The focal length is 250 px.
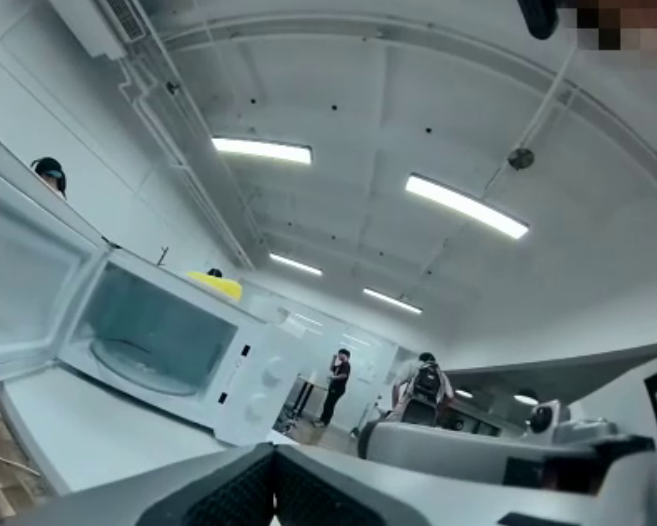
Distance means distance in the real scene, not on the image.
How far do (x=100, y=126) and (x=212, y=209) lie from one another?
2.436 meters

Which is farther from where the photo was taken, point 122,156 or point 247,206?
point 247,206

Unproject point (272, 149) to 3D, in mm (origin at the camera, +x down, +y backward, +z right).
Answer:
(-1322, -2822, -596)

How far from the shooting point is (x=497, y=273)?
409.7 centimetres

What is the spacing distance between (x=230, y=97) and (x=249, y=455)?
4112mm

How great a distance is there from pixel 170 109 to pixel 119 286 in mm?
3687

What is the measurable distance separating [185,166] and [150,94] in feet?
3.989

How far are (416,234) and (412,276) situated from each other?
1270mm

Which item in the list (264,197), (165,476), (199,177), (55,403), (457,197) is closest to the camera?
(165,476)

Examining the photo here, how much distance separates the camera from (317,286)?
19.457ft

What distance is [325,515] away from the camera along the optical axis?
5.8 cm

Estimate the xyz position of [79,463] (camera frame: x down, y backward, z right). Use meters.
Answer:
(0.203, -0.129, -0.258)

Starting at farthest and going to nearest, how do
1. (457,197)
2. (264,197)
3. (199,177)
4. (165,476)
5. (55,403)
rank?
(264,197) > (199,177) > (457,197) > (55,403) > (165,476)

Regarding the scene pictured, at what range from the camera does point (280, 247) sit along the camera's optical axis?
624.0 centimetres

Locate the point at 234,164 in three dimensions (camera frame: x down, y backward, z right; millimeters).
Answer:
(-1775, -4184, -1569)

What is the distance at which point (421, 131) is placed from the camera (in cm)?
289.6

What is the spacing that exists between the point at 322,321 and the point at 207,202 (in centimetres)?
341.9

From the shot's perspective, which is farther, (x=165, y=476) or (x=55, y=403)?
(x=55, y=403)

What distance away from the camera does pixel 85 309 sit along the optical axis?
315mm

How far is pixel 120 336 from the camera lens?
504 mm

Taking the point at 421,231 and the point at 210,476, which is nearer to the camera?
the point at 210,476

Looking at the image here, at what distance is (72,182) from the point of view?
211.9cm

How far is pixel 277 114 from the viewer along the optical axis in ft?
10.705
